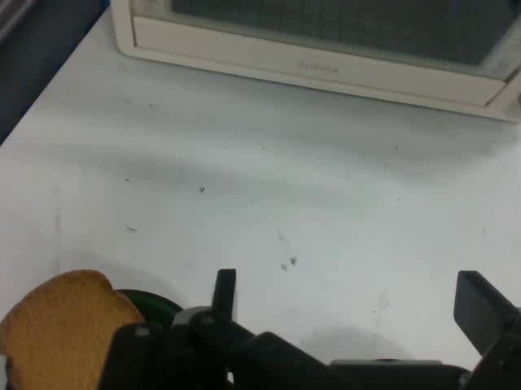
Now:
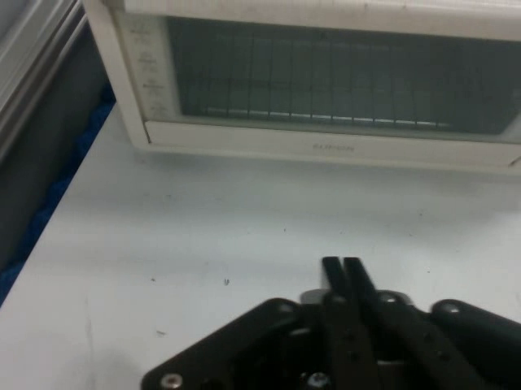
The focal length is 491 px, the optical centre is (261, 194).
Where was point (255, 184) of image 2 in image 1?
[237, 104]
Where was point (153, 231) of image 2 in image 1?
[131, 135]
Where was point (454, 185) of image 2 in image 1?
[430, 124]
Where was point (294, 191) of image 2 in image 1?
[276, 114]
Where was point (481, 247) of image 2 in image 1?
[451, 181]
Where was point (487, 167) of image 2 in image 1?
[463, 105]
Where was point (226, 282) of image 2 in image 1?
[201, 189]
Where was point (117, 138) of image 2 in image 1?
[102, 46]
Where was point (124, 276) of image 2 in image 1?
[98, 174]
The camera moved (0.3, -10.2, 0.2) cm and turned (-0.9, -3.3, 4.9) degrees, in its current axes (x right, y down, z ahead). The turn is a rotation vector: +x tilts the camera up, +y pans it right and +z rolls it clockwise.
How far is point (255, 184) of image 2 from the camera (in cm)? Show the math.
In image 1: (237, 104)
Lens distortion: small
With the camera's turn undone = (237, 104) rotated by (0.9, 3.3, -4.9) degrees = (257, 97)
Disparity in y = 97 − 184 = -87 px
Pixels from centre = 97 − 194 = -97 px
Depth = (focal length × move down − pixels from centre × move ahead) / disparity = (491 × (-10.2) − (-97) × 0.2) / (-87) = (-5008.2 − (-19.4)) / (-87) = -4988.8 / (-87) = 57.3 cm
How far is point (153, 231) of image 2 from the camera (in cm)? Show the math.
In image 1: (131, 135)
Lens distortion: small
With the camera's turn undone = (131, 135) rotated by (0.9, 3.3, -4.9) degrees = (156, 138)
Disparity in y = 138 − 231 = -93 px
Pixels from centre = 138 − 194 = -56 px
Depth = (focal length × move down − pixels from centre × move ahead) / disparity = (491 × (-10.2) − (-56) × 0.2) / (-93) = (-5008.2 − (-11.2)) / (-93) = -4997 / (-93) = 53.7 cm
